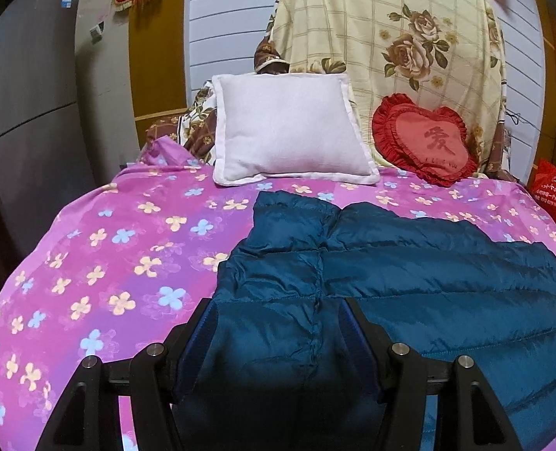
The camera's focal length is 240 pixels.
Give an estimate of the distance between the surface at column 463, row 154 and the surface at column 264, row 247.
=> Looks like 87.7cm.
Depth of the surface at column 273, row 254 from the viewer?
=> It's 21.6cm away.
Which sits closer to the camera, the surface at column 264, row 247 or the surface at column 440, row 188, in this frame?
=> The surface at column 264, row 247 is nearer.
